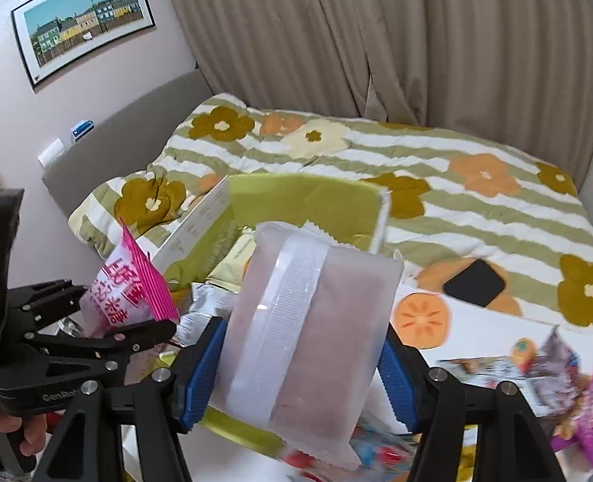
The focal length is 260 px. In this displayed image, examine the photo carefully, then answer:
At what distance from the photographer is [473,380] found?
18.1 cm

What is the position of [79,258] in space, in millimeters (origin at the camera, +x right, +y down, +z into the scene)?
(-1043, 69, 939)

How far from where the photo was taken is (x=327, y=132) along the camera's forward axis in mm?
1037

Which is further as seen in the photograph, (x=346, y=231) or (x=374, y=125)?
(x=374, y=125)

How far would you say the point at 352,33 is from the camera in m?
0.901

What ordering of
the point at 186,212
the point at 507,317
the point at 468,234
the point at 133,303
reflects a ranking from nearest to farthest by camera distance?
the point at 133,303 < the point at 507,317 < the point at 468,234 < the point at 186,212

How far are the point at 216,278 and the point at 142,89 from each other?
1.321 metres

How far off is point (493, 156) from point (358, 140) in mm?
578

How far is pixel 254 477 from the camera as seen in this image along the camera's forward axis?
209mm

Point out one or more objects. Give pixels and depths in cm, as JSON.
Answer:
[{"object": "frosted translucent pouch", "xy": [308, 335], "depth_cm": 9.8}]

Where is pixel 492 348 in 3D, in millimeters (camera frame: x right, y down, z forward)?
(260, 138, 253)

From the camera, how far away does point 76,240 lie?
924 mm

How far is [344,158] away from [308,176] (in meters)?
0.662

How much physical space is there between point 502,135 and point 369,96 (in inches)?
27.82

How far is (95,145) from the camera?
2.827 ft

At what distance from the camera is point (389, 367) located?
0.086m

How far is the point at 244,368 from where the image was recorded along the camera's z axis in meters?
0.093

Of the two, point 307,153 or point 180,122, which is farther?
point 180,122
